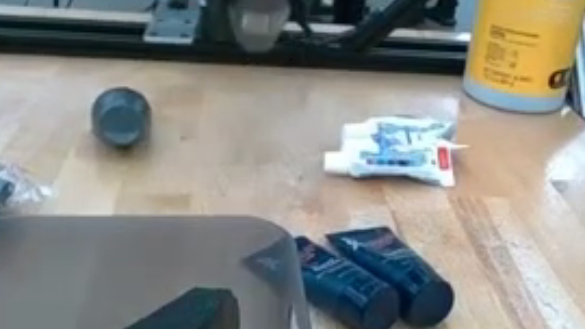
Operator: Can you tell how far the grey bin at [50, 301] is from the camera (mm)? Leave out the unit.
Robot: 324
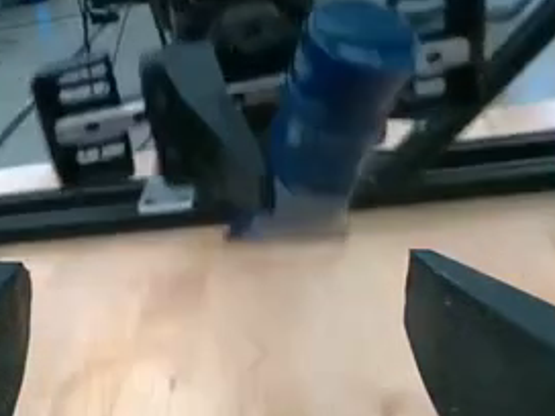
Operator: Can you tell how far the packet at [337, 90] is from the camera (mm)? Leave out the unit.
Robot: 172
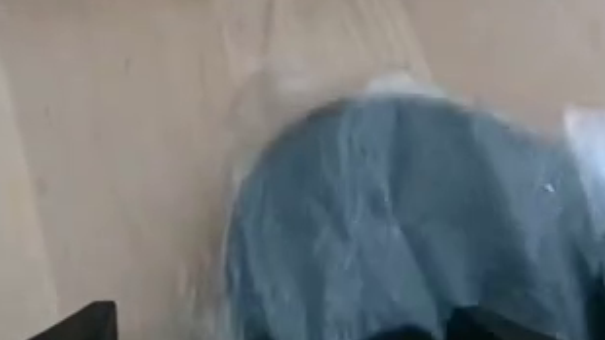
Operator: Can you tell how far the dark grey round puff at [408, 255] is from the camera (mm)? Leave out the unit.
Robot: 120
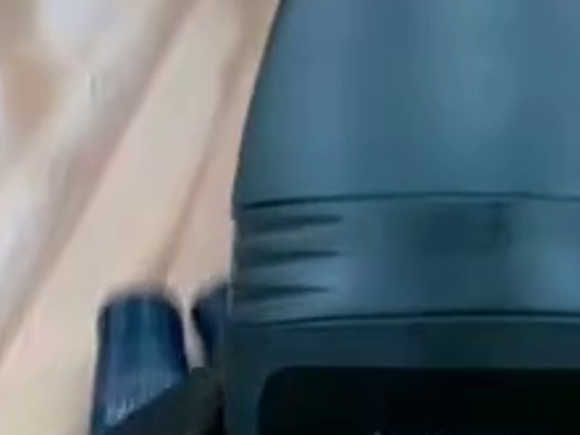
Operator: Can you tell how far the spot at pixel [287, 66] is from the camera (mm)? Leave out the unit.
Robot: 89
